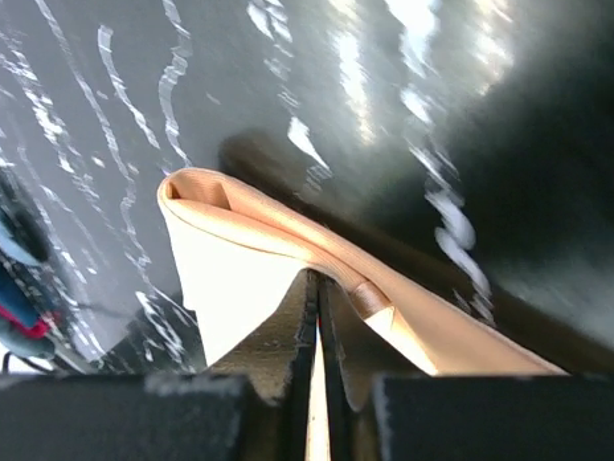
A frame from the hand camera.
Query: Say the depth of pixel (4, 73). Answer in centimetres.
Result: about 22.4 cm
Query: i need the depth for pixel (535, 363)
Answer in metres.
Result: about 0.116 m
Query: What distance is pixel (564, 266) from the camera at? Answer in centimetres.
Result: about 9.9 cm
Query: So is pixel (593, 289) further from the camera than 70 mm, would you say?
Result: yes
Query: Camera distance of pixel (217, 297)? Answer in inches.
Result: about 7.3 in
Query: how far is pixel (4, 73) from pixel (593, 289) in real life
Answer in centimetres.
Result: about 23.8 cm
